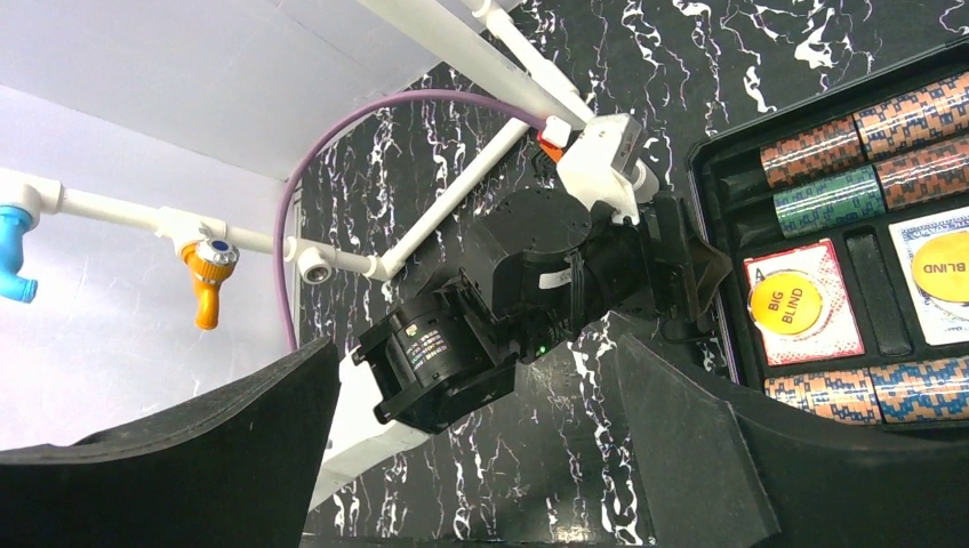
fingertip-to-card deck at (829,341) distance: 35 cm
